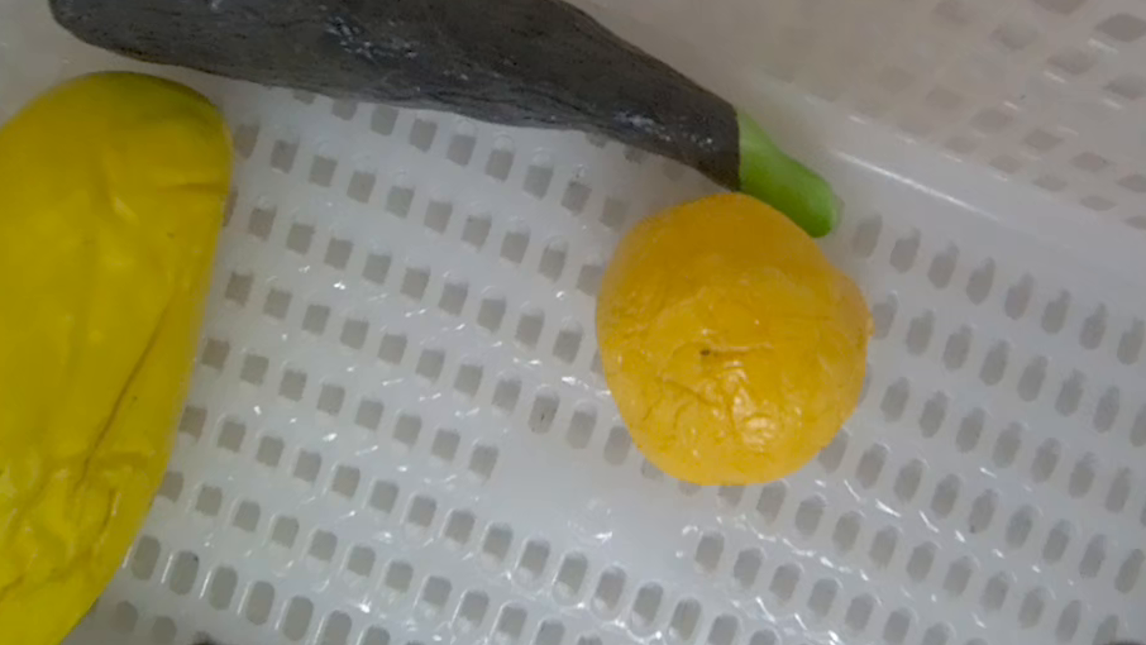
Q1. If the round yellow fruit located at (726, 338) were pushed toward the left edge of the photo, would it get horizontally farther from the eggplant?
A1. no

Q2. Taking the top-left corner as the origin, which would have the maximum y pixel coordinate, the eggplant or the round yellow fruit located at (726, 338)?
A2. the round yellow fruit

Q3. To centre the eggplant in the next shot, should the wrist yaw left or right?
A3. left

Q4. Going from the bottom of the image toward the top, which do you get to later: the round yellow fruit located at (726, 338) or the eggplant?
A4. the eggplant

